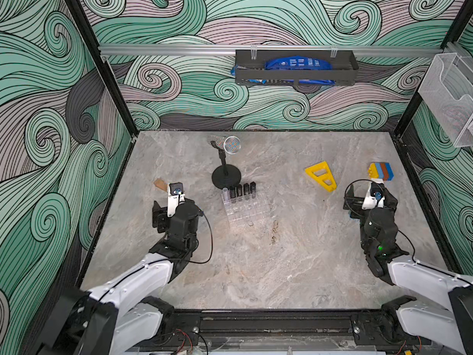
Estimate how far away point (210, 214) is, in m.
0.97
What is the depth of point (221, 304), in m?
0.79
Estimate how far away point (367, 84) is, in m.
1.10
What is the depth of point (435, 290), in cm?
51.4
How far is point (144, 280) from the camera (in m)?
0.53
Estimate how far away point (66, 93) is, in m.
0.84
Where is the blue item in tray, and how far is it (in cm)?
(291, 63), 94.5 cm
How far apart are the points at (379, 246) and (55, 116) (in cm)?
92.8
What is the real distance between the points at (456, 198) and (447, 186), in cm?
5.6
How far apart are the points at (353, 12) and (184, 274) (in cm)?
97.3
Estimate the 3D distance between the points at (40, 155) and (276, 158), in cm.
76.9
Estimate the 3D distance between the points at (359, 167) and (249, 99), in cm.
52.6
